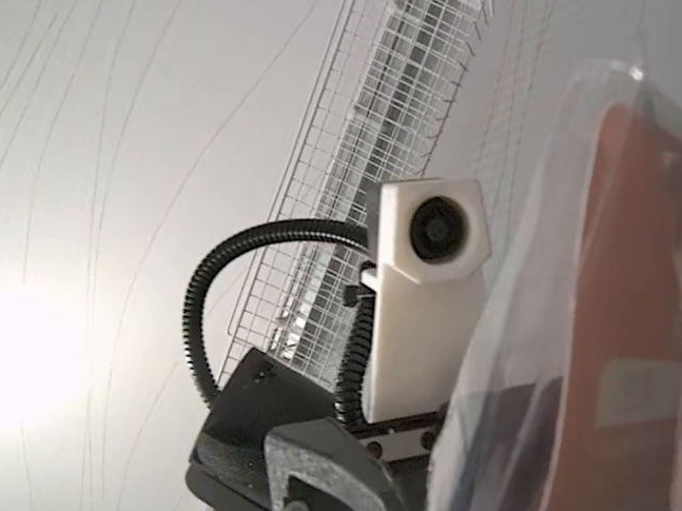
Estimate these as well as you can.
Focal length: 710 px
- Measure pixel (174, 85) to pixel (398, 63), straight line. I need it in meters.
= 0.203
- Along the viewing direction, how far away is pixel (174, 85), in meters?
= 0.664
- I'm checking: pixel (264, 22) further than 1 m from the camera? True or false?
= False.
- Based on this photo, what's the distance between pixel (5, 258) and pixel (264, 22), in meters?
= 0.330
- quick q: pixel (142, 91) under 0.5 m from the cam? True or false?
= False.
